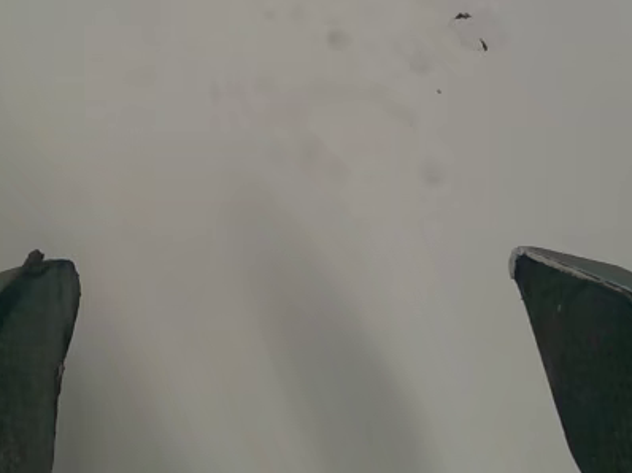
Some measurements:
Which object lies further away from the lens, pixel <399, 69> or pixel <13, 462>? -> Pixel <399, 69> is deeper.
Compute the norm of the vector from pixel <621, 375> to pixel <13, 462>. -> roughly 2.8 inches
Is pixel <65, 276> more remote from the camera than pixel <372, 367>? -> No
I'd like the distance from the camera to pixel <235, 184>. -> Approximately 6.3 inches.
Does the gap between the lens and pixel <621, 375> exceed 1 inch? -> Yes
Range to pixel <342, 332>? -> Estimated at 5.9 inches.
